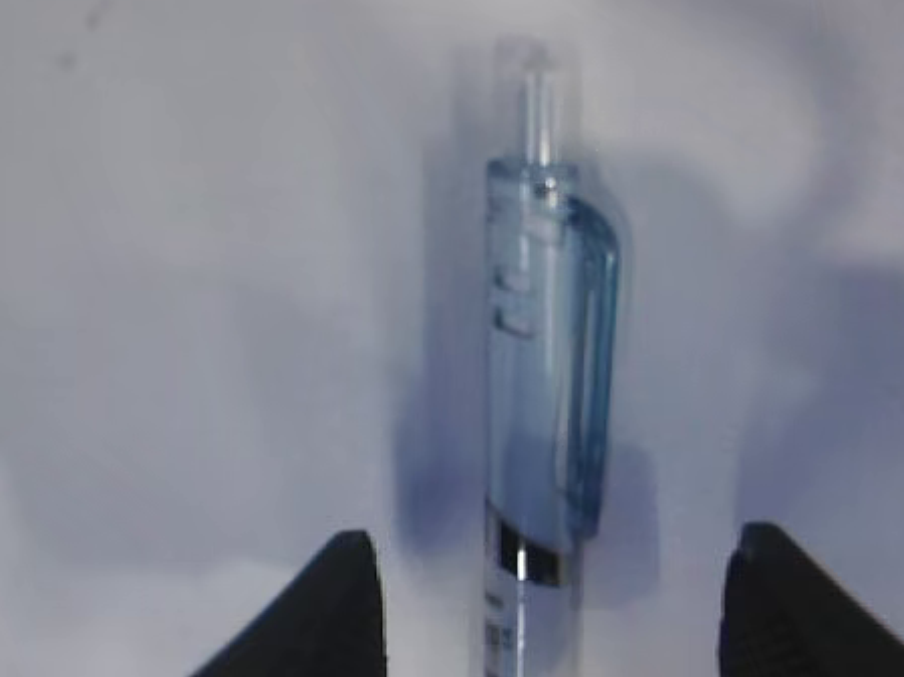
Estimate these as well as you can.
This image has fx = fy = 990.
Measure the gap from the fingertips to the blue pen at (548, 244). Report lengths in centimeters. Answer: Looks like 3.8 cm.
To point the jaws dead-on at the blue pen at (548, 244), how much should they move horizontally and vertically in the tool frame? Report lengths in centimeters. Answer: It's 0.1 cm right and 3.6 cm up in the gripper's frame.
